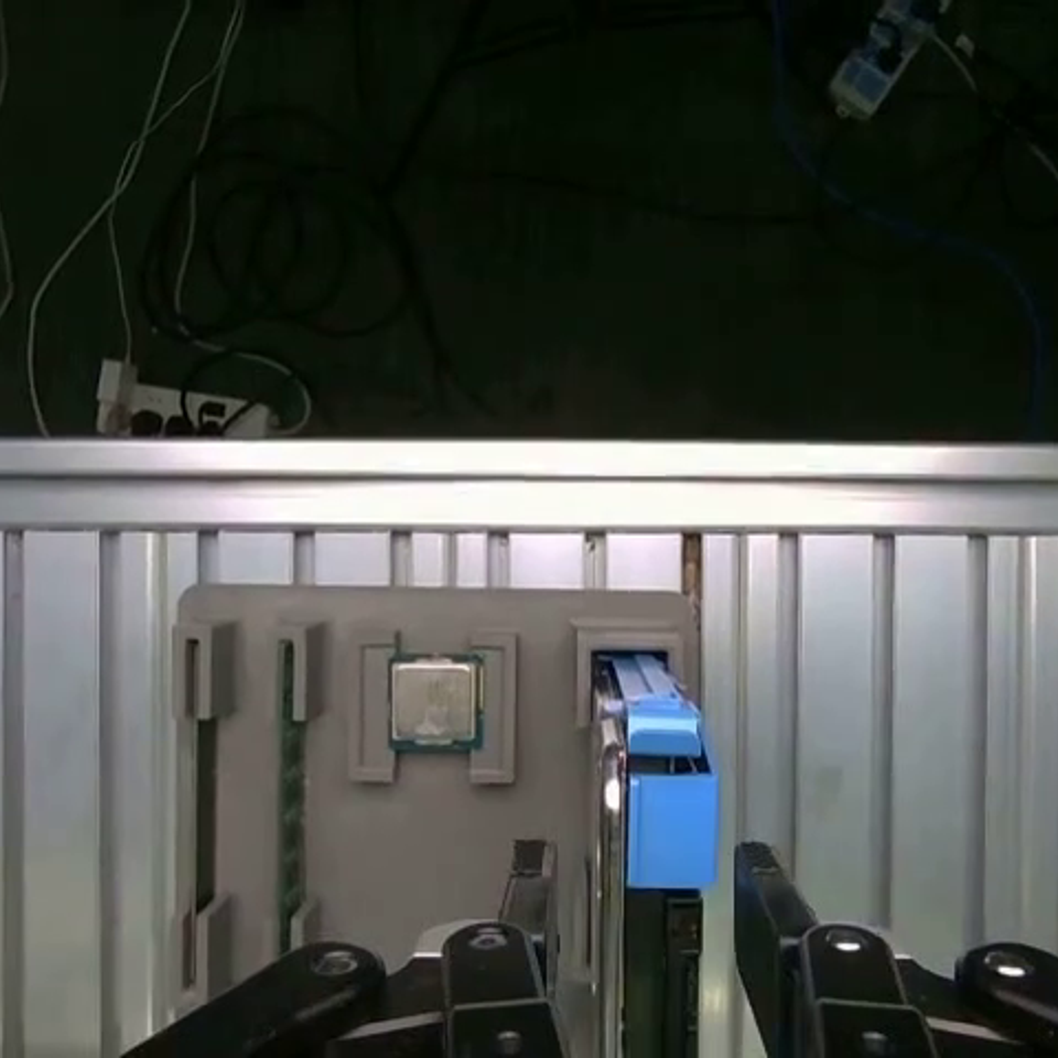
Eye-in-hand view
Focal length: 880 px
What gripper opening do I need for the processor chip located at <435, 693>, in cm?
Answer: 3.4cm
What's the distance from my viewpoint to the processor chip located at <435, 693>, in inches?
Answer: 13.3in
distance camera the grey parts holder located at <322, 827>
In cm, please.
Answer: 34.9cm
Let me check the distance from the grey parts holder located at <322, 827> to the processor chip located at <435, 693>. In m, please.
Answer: 0.075m
